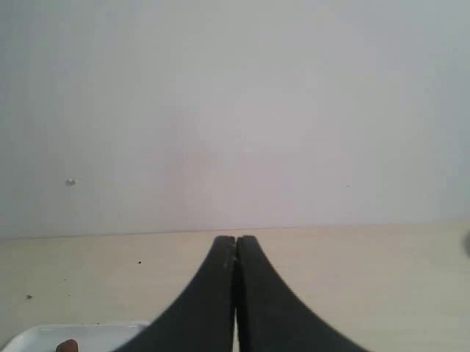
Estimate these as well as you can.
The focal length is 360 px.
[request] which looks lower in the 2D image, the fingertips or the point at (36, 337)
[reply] The point at (36, 337) is lower in the 2D image.
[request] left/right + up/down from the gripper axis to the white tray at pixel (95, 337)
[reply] Move 6.8 inches left and 11.7 inches down.
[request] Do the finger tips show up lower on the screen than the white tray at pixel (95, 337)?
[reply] No.
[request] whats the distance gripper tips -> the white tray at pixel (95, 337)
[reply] 16.9 inches in a straight line.
